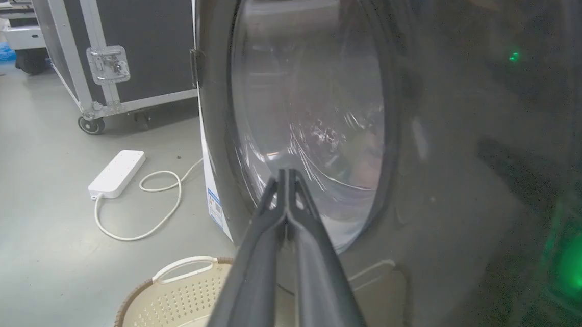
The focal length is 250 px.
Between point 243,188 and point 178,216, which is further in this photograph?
point 178,216

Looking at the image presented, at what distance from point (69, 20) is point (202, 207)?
0.719 metres

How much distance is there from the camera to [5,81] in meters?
1.505

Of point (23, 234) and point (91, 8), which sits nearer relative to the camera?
point (23, 234)

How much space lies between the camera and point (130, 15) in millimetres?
832

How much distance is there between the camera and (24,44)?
56.80 inches

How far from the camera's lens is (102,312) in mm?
504

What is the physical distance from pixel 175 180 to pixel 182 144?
0.813 ft

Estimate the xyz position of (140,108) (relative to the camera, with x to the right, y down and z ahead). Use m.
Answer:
(-0.628, -0.228, 1.006)

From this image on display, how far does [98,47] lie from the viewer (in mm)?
806

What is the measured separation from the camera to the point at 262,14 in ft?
1.031

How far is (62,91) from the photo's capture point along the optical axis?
4.663ft

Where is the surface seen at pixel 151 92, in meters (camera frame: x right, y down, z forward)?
(-0.583, -0.296, 1.014)

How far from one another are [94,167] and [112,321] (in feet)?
2.024

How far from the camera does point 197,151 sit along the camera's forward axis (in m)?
1.042

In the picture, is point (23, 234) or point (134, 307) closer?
point (134, 307)

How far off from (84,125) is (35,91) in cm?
81.5
